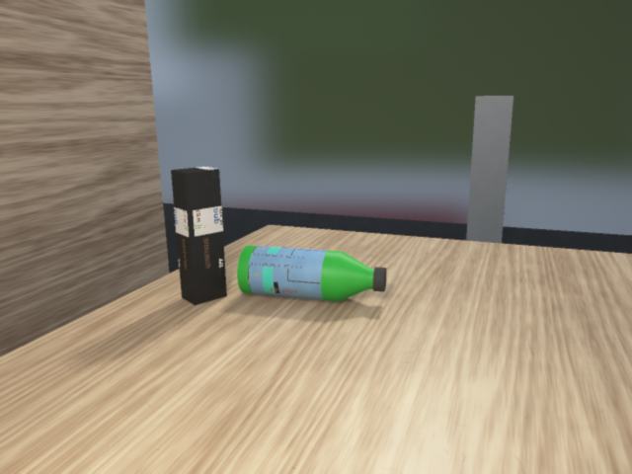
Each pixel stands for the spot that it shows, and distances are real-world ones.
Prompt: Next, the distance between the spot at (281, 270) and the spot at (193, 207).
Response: approximately 13.1cm

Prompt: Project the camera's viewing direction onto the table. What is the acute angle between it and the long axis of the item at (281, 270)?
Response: approximately 75 deg

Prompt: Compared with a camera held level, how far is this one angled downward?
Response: approximately 15 deg

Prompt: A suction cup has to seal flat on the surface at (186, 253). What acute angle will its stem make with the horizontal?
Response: approximately 0 deg

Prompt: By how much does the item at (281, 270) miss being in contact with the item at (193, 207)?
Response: approximately 2.0cm

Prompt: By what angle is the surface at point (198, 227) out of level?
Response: approximately 90 deg

